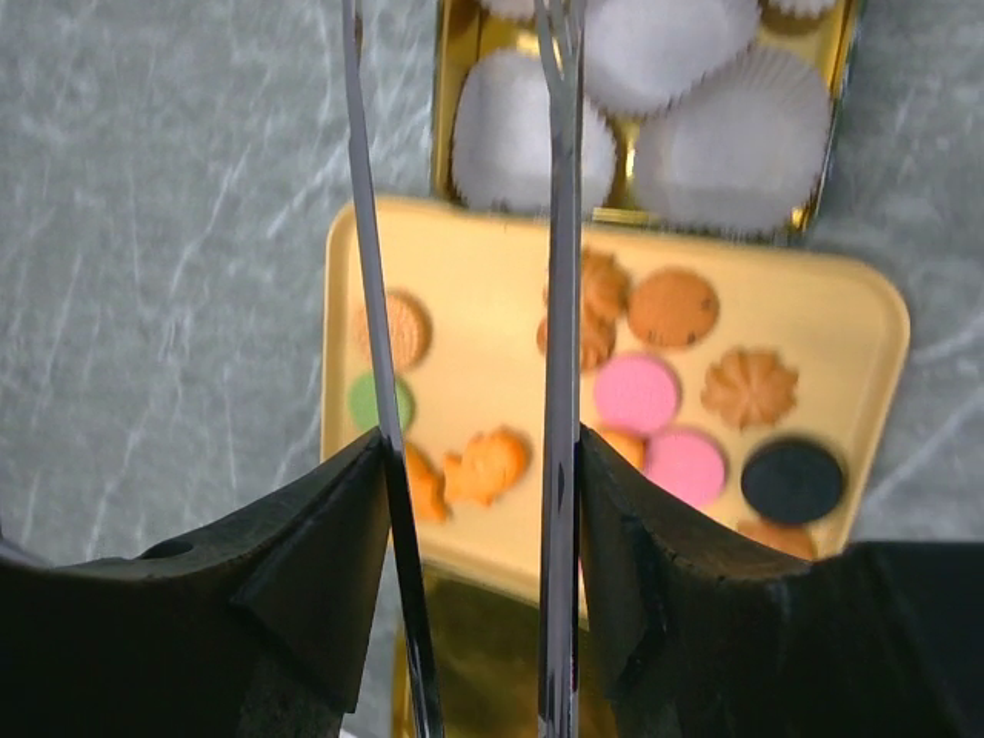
I want to know the distance between the gripper fingertips and the tan cookie at (674, 308). Answer in millimetres. Digits only.
Answer: 181
To center the gripper on the pink disc at (637, 391), go left or right?
Answer: right
Which way is the yellow tray at (835, 322) from the fingertips, left or right, and how far? Answer in millimetres. Digits only. Count right as positive.
Answer: +159
Along the approach axis only, how far from the fingertips to the yellow tray at (835, 322)? Answer in millimetres. Digits only.
Answer: 115
From the jaws, how far left or right is the gold tin at (469, 31)? Answer in millimetres. Digits only. Use signs: + is right.
Answer: -13
Please report the distance between the lens and the pink disc at (637, 391). Answer in millimetres. Digits only.
Answer: 317
